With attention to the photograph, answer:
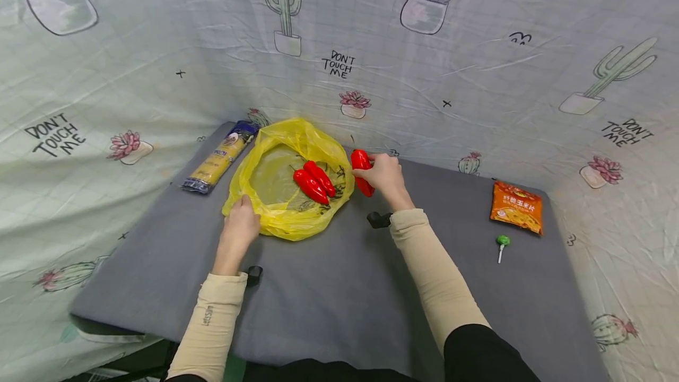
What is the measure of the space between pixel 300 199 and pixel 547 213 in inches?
26.77

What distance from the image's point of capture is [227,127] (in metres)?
0.799

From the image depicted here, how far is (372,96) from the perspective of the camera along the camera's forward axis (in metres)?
0.608

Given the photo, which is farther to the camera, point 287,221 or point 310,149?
point 310,149

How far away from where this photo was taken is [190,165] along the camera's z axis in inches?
26.76

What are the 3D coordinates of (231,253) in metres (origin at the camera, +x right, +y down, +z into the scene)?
(-0.182, 0.109, 0.410)

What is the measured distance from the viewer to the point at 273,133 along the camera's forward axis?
0.686m

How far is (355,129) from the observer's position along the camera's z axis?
700 millimetres

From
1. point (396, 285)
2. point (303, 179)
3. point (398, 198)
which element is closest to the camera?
point (398, 198)

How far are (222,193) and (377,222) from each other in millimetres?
388

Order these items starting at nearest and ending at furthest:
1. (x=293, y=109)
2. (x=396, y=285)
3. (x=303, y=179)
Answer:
(x=396, y=285)
(x=303, y=179)
(x=293, y=109)

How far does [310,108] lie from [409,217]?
1.457 ft

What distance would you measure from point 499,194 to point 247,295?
68.7cm

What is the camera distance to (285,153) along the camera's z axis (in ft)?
2.325

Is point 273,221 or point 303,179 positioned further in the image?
point 303,179

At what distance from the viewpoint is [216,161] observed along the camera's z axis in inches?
25.15

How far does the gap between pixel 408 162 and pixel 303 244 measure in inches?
17.03

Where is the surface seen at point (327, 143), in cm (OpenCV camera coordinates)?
(-3.9, -14.8, 67.0)

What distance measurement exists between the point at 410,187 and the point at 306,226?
0.337m

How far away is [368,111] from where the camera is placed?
645 mm

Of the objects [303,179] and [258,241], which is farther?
[303,179]

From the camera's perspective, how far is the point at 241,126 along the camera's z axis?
2.323 feet

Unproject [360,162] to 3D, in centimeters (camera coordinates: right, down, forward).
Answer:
(4.2, -7.7, 56.4)
